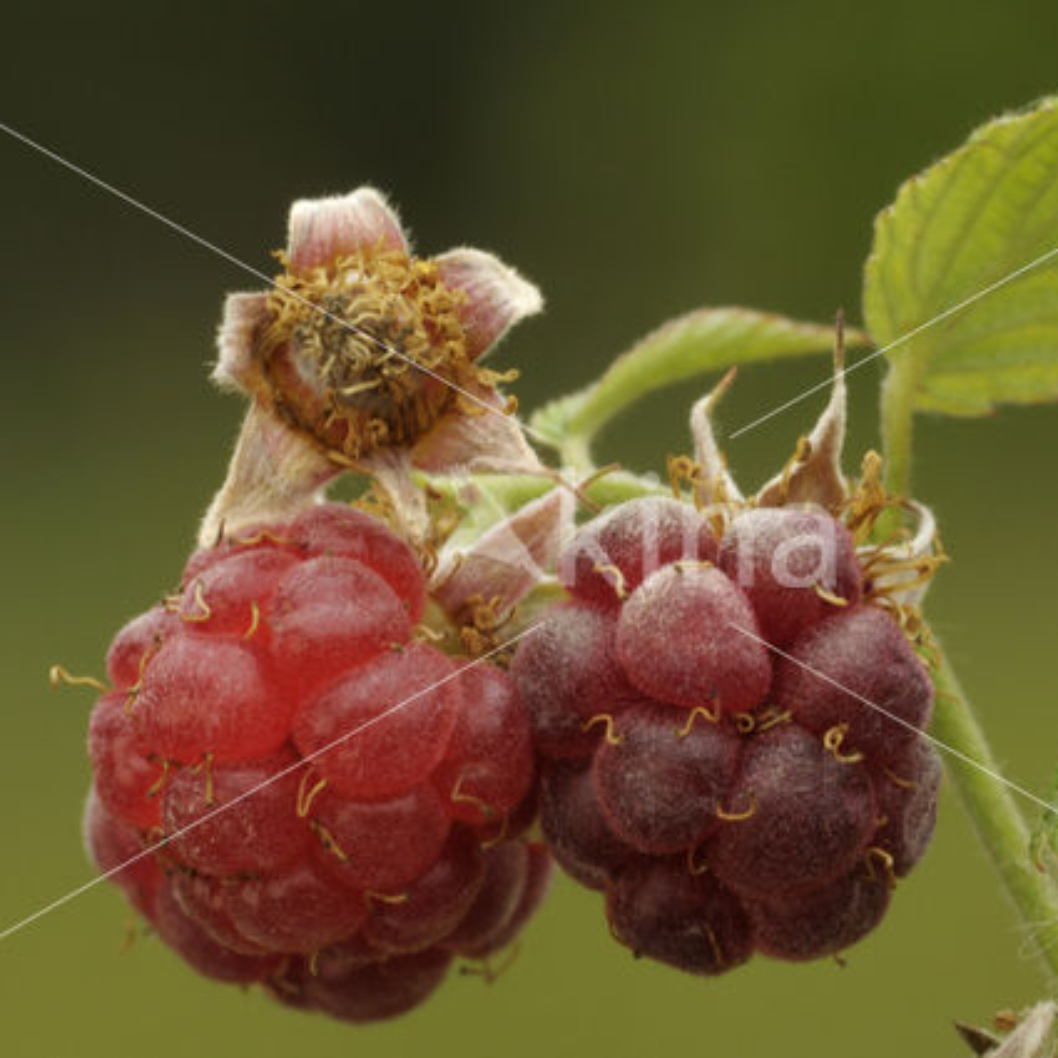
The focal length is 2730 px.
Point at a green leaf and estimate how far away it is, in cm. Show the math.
Location: (678, 364)
Endpoints: (533, 421), (860, 334)
Size in the image = √((860 − 533)² + (421 − 334)²) = 338 px
True size ≈ 1.2 cm
Distance = focal length × true size ÷ size in the image = 2730 × 1.2 ÷ 338 = 9.7 cm
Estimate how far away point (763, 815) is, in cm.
6.7
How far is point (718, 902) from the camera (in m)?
0.069
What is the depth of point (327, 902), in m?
0.070
